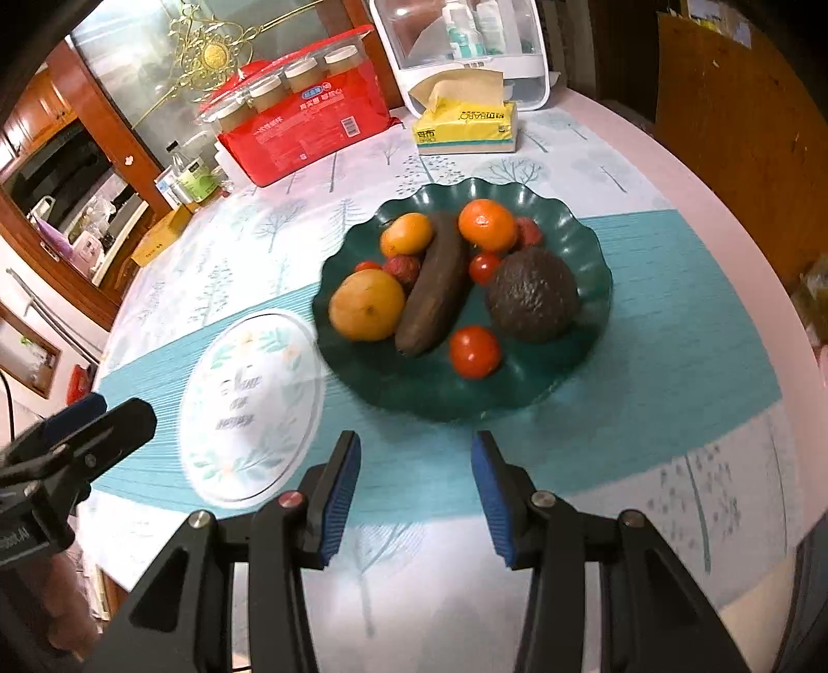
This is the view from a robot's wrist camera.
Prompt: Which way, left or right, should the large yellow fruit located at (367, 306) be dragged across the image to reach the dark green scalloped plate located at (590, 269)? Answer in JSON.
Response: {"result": "right"}

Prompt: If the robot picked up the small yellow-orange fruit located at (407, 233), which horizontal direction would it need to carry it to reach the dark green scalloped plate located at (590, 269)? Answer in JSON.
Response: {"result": "right"}

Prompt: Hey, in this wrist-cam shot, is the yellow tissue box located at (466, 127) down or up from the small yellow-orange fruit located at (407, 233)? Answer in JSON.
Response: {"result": "up"}

